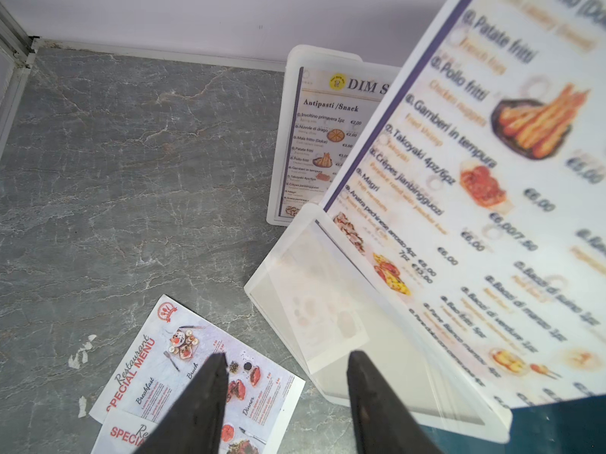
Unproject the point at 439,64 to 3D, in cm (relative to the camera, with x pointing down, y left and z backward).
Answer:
(-6.1, -5.4, -10.6)

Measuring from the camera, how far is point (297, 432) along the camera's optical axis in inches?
12.21

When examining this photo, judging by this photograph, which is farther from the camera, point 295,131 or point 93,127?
point 93,127

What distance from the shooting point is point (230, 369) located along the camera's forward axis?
0.312m

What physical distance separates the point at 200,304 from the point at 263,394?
13.0cm

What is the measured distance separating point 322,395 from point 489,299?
0.266 metres

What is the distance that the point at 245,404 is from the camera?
0.306 m

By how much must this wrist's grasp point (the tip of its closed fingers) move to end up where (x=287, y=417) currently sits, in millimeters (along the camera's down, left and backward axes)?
(167, 13, -217)

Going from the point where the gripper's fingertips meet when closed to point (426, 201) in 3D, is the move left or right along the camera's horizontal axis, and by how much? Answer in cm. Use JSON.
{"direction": "right", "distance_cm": 6.6}

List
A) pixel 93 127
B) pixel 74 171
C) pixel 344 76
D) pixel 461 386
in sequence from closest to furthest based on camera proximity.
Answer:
1. pixel 461 386
2. pixel 344 76
3. pixel 74 171
4. pixel 93 127

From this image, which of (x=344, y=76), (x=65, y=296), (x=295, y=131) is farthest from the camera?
(x=65, y=296)

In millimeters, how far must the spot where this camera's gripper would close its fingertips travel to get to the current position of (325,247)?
90

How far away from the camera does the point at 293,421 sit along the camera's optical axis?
1.025ft

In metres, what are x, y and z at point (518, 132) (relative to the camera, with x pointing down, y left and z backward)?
(-0.033, -0.079, -0.100)

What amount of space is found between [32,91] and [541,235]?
23.34 inches

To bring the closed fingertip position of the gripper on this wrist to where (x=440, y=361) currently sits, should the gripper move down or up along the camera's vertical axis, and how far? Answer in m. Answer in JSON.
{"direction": "down", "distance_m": 0.022}

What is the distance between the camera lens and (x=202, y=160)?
37.6 cm

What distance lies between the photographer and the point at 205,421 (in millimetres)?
70

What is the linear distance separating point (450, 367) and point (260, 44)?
49.7 cm

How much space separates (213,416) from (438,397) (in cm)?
15.3

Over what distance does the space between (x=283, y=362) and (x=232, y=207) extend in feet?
0.683

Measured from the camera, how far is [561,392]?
0.125m

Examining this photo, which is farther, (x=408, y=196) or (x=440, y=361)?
(x=440, y=361)

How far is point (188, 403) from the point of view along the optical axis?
0.220ft

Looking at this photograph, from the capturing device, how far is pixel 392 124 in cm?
12.3

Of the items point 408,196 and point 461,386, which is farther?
point 461,386

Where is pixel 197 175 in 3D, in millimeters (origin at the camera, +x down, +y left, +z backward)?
(-72, 158, -368)
